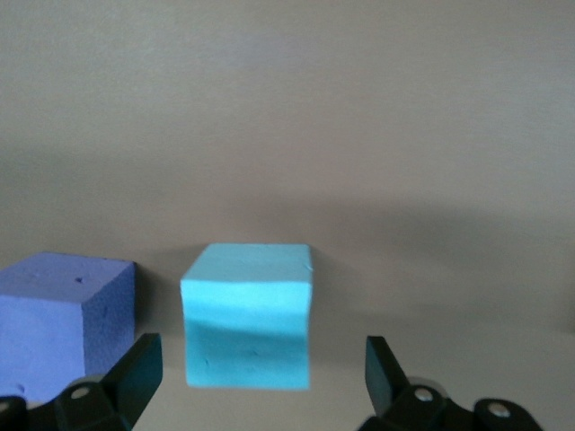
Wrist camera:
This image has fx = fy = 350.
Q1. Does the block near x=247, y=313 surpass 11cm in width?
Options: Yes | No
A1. No

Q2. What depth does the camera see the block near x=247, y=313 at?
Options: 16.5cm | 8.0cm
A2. 16.5cm

